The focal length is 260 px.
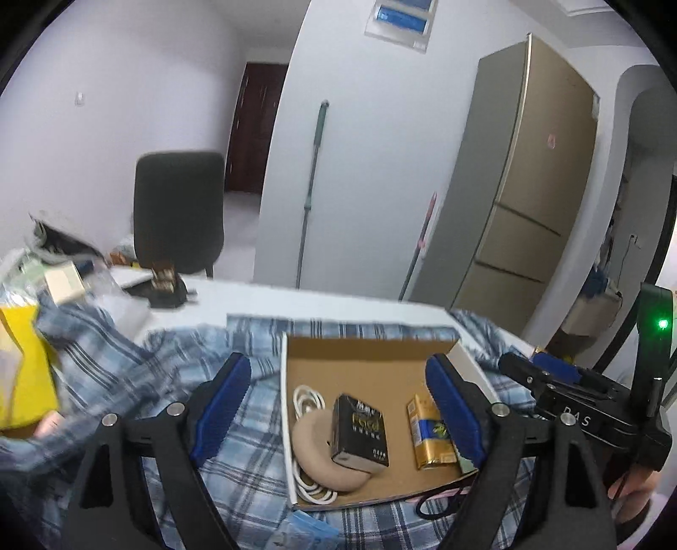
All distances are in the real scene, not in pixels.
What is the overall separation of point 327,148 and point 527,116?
93.3cm

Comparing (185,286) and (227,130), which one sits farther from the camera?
(227,130)

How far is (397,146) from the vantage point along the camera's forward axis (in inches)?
45.53

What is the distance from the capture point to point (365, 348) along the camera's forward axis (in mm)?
311

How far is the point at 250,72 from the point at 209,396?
435.6cm

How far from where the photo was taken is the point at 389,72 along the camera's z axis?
3.118ft

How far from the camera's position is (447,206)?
1254 millimetres

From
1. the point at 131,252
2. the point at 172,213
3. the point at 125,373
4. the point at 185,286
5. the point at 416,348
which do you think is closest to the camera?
the point at 125,373

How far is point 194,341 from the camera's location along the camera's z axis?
266 mm

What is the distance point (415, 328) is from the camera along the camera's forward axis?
16.63 inches

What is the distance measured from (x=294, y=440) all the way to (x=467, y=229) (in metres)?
1.108

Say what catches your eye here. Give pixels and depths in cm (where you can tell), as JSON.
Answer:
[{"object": "gold pack", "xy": [430, 432], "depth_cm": 22.3}, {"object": "blue plaid shirt", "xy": [177, 350], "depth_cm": 24.0}, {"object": "white cable", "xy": [305, 402]}, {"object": "shallow cardboard box", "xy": [368, 353], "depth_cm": 31.5}, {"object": "black pack", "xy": [359, 429], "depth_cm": 18.8}]

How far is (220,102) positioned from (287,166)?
8.545 ft

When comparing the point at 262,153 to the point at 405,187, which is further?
the point at 262,153

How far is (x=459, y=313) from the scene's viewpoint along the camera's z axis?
48.9cm

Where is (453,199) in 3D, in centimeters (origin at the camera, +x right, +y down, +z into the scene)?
(58.3, -44.0, 118.1)

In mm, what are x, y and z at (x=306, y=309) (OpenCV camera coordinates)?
(-49, 38, 404)

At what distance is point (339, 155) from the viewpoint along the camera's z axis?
1.179 m
